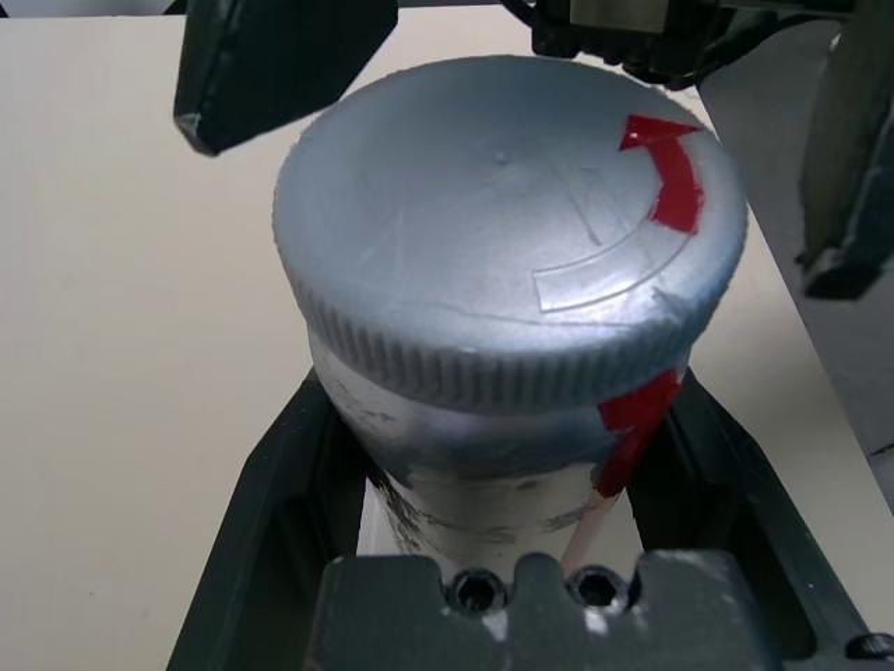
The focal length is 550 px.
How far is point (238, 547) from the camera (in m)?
0.077
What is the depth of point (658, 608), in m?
0.062
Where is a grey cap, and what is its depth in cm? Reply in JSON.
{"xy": [510, 234], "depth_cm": 6.8}
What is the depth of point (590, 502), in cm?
9.5
